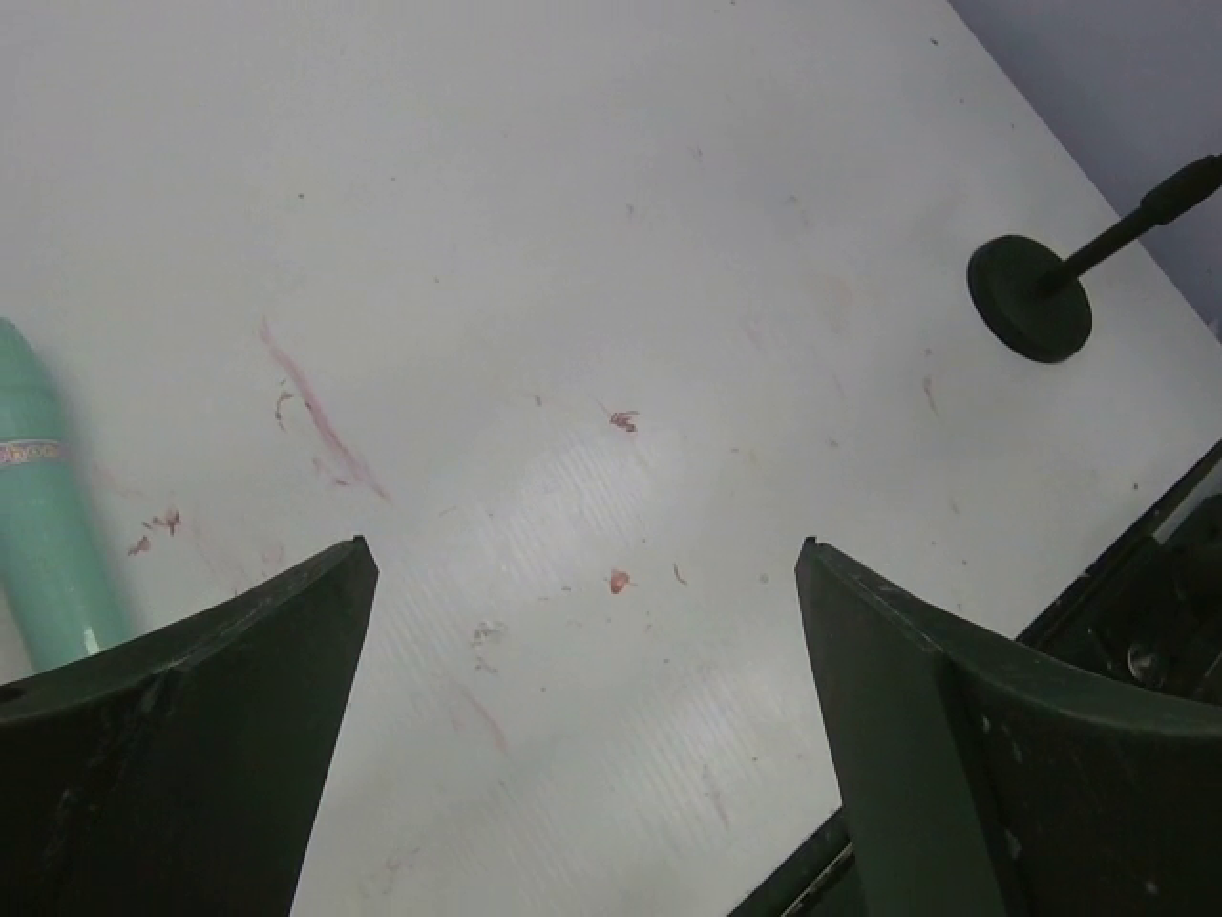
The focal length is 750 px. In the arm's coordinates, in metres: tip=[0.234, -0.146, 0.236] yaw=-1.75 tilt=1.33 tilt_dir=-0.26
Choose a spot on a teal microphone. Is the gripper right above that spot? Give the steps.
Teal microphone: pixel (69, 612)
Where the gripper would land: (449, 704)
Offset right in the picture ~ -0.147 m
Offset up in the picture ~ 0.022 m
Picture right, in the arm's axes = (cos(yaw), sin(yaw)) = (cos(-1.75), sin(-1.75)) = (-0.178, -0.984)
Picture up, in the arm's axes = (-sin(yaw), cos(yaw)) = (0.984, -0.178)
Move = offset right * picture right + offset up * picture up = -0.147 * (-0.178, -0.984) + 0.022 * (0.984, -0.178) = (0.048, 0.141) m
Target = tip + move = (0.234, -0.146) + (0.048, 0.141) = (0.282, -0.005) m
Length of the move = sqrt(0.048**2 + 0.141**2) = 0.149 m
Lined up (within 0.02 m)? 0.149 >= 0.02, so no
